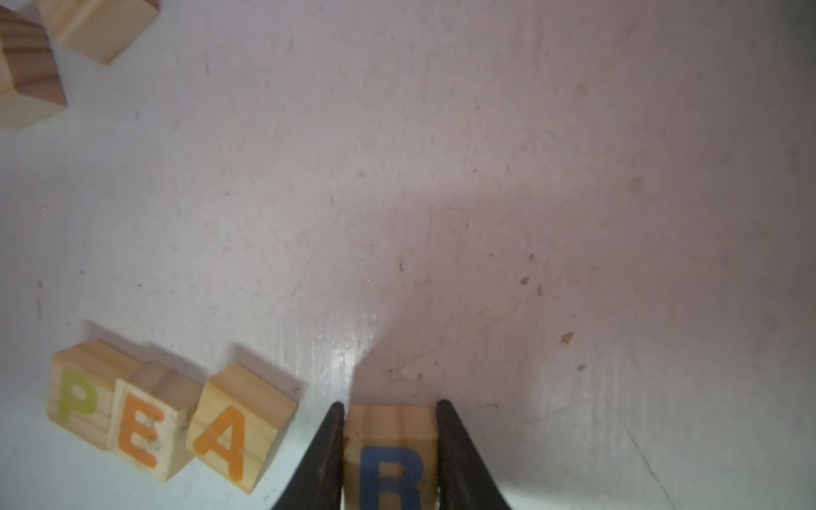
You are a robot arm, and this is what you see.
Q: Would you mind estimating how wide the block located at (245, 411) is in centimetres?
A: 3.2
